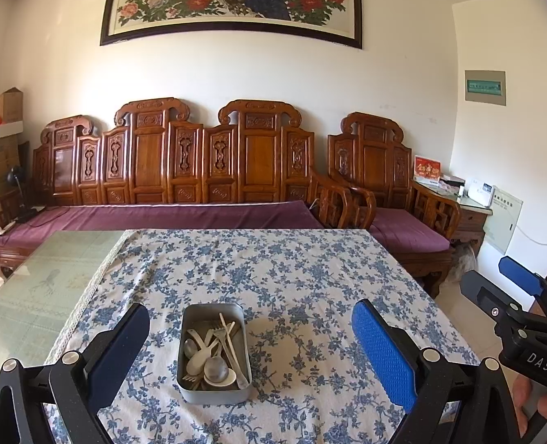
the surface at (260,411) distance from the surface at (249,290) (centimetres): 33.5
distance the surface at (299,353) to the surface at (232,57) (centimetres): 162.3
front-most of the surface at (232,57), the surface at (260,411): surface at (260,411)
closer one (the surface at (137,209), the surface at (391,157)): surface at (137,209)
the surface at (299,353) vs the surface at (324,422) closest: surface at (324,422)
